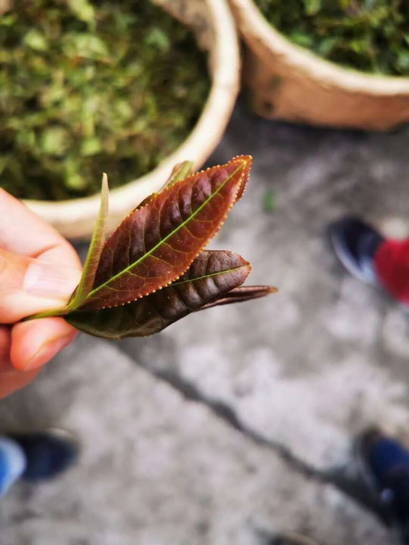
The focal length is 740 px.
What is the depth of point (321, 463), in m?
1.730
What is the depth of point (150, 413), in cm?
170.1
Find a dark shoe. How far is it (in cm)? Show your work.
Pixel: (47, 452)
Edges: (25, 456), (78, 447)
Size in the image = √((78 − 25)² + (456 − 447)²) = 54 px
Real size ≈ 12.0 cm
Distance = focal length × real size ÷ size in the image = 740 × 12.0 ÷ 54 = 164.4 cm
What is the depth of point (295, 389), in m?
1.740
